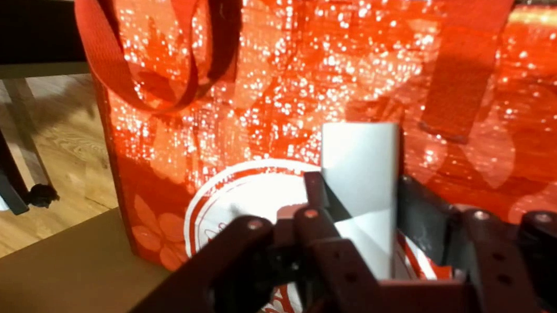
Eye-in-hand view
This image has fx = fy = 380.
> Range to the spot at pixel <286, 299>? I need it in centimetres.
~23.1 centimetres.
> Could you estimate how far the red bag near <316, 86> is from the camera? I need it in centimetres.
~17.4 centimetres.
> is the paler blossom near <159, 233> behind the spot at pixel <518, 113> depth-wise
Yes.
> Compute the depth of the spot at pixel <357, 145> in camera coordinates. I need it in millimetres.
~164 millimetres.
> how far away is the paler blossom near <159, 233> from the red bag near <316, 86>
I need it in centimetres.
~16.1 centimetres.
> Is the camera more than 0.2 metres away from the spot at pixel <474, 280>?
No.
